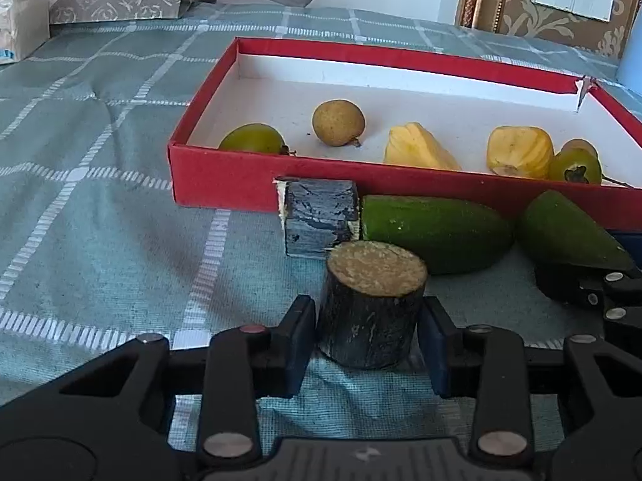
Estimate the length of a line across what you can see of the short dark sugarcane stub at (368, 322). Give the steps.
Physical size ~ 4.3 cm
Edge pixels: (361, 370), (381, 242)
Size in pixels = sqrt((381 - 361)**2 + (370 - 242)**2) = 130 px
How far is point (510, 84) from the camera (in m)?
0.387
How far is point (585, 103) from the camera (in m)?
0.396
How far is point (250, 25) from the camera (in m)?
0.502
